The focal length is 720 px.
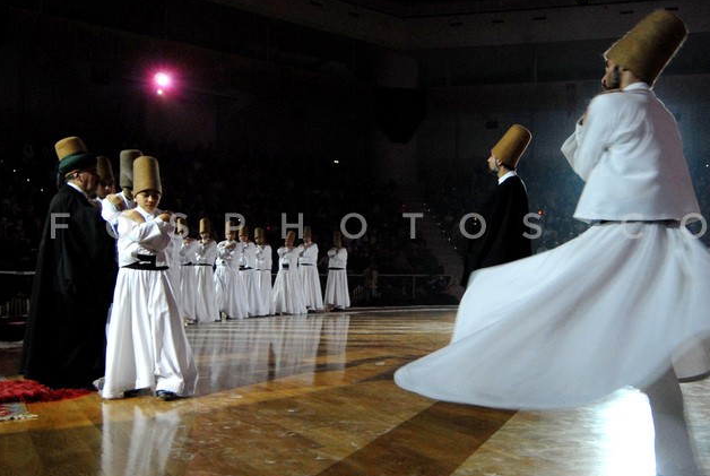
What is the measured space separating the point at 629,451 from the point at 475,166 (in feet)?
73.2

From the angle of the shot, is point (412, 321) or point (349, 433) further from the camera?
point (412, 321)

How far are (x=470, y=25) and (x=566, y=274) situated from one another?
2132 centimetres

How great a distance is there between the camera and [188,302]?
466 inches

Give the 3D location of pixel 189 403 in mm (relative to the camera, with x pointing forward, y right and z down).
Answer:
(4494, -1002, 1005)

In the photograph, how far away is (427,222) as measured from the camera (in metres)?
22.5

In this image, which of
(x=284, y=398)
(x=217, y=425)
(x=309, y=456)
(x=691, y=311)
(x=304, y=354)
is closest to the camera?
(x=691, y=311)

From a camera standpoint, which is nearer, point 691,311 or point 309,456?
point 691,311

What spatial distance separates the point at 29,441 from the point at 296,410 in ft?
4.38

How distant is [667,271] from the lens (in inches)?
81.0

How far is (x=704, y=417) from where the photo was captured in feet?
12.5

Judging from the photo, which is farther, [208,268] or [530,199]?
[530,199]

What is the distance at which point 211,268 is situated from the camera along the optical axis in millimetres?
12041

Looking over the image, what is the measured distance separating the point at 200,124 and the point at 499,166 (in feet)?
58.3

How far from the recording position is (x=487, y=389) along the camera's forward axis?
206 centimetres

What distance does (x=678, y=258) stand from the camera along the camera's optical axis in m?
2.09

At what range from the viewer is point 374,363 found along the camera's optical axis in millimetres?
6268

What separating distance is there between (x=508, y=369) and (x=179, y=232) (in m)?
9.06

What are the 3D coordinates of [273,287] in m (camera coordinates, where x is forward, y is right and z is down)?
(15.36, -1.71, 1.05)

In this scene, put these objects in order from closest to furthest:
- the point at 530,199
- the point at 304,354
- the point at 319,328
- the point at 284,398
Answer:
the point at 284,398
the point at 304,354
the point at 319,328
the point at 530,199

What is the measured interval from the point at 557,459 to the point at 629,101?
1.51 m

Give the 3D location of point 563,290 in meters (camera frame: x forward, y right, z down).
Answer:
(2.12, 0.63, 0.16)

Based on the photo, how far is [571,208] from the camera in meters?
22.1
